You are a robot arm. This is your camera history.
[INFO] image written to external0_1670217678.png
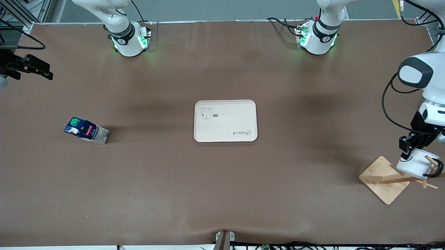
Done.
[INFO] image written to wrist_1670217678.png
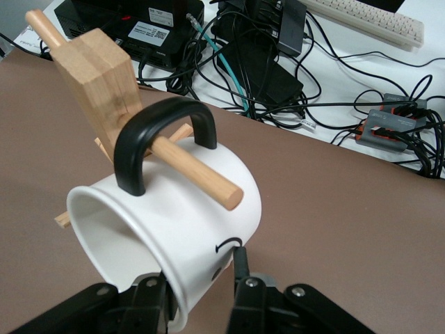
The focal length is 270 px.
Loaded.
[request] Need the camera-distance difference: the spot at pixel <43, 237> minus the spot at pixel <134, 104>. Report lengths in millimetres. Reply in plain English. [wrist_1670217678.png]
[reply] The depth gap between the spot at pixel <134, 104> and the farther spot at pixel <43, 237> is 274 mm.
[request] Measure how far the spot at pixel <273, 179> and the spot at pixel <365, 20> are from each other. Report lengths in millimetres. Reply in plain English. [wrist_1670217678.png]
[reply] Taking depth into account, the spot at pixel <273, 179> and the spot at pixel <365, 20> are 528 mm apart.
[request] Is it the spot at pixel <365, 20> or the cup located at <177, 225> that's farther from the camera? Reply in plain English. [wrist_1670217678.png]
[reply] As for the spot at pixel <365, 20> and the cup located at <177, 225>, the farther away is the spot at pixel <365, 20>.
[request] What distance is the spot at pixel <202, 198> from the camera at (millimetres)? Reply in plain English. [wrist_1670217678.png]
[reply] Seen from the camera, the spot at pixel <202, 198> lies at a depth of 139 mm.
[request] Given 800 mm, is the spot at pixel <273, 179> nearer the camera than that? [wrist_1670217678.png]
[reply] yes
